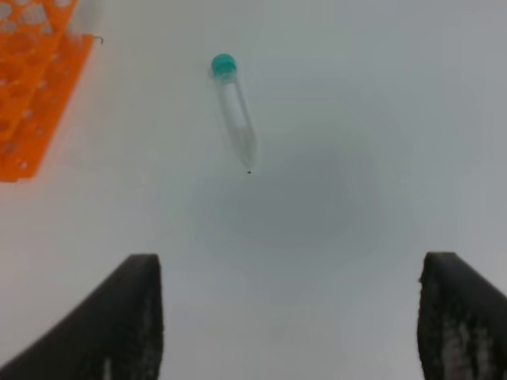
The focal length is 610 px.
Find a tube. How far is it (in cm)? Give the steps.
Location: (234, 113)
Edge pixels: (223, 116), (248, 109)
Size in pixels = sqrt((248 - 223)**2 + (116 - 109)**2) = 26 px
True size ~ 2.2 cm
Distance from the camera = focal length * true size / size in pixels = 610 * 2.2 / 26 = 51.6 cm
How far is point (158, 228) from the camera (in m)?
0.435
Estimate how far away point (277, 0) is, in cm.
61.4
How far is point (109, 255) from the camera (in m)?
0.421
